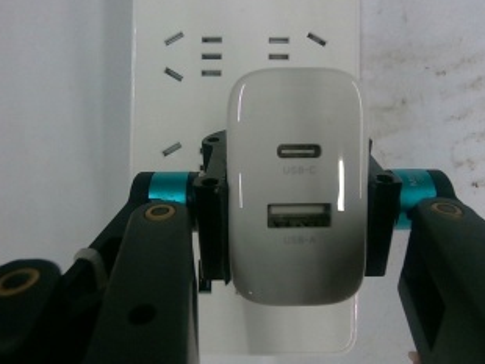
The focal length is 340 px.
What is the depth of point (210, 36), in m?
0.127
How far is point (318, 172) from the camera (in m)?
0.085
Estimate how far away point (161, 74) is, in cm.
12.7
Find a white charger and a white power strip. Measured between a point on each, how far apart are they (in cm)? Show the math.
White charger: pixel (296, 152), depth ≈ 8.5 cm
White power strip: pixel (216, 33), depth ≈ 12.7 cm
Offset in the image plane ≈ 5.4 cm
Depth offset = 12.7 - 8.5 = 4.2 cm
Total distance = √(offset in the image plane² + depth offset²) = √(5.4² + 4.2²) = 6.8 cm
